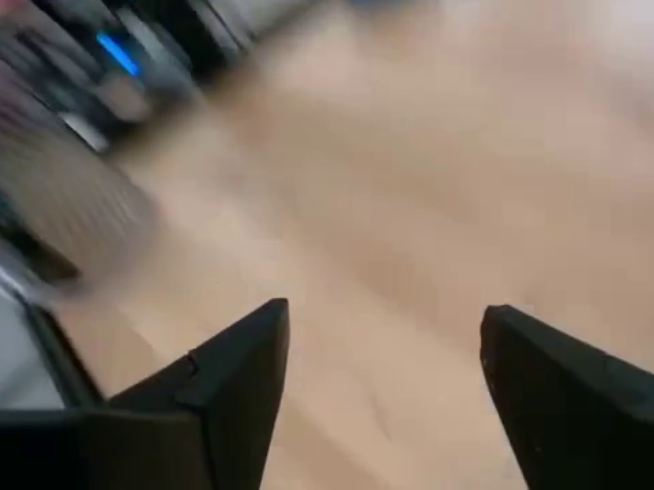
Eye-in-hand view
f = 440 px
nearer item, the spot at (265, 86) vs the spot at (521, 270): spot at (521, 270)
3D dist the spot at (608, 328) to the spot at (265, 86) (cm): 48.3
farther object (the spot at (608, 328) | the spot at (305, 85)): spot at (305, 85)
the spot at (632, 124) vs the spot at (119, 240) nearer: spot at (632, 124)
